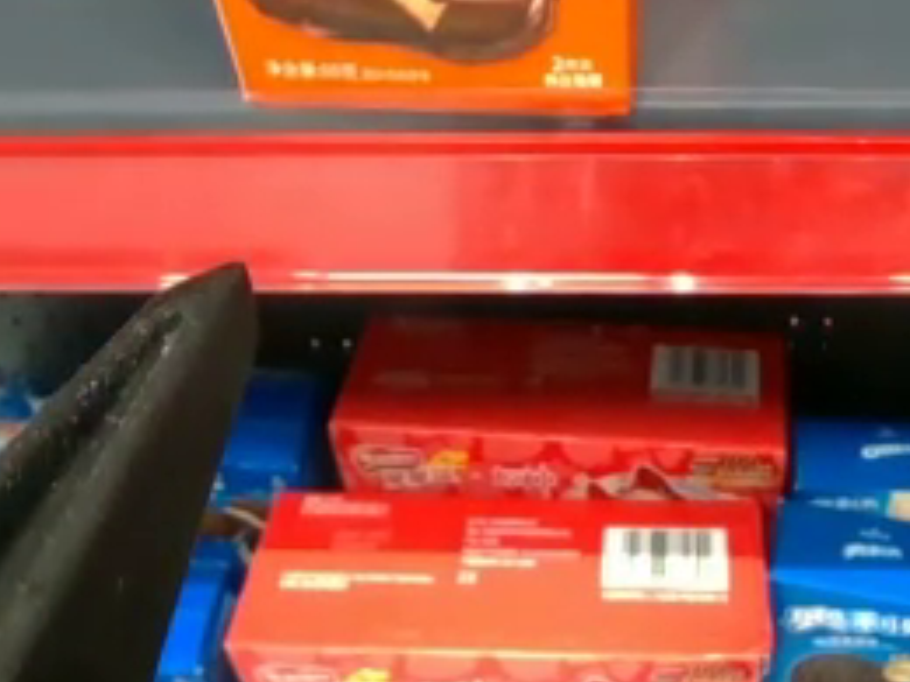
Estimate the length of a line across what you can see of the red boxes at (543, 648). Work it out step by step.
Real size: about 23.6 cm
Opposite edges: (229, 644), (768, 652)
Size in pixels = sqrt((768 - 229)^2 + (652 - 644)^2) = 539 px
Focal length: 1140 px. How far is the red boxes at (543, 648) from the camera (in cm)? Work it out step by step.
Distance = focal length * real size / size in pixels = 1140 * 23.6 / 539 = 49.9 cm
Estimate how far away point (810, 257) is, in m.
0.304
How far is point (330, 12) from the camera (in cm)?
28.1
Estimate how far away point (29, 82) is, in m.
0.309
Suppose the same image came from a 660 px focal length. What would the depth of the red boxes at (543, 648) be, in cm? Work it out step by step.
Distance = focal length * real size / size in pixels = 660 * 23.6 / 539 = 28.9 cm
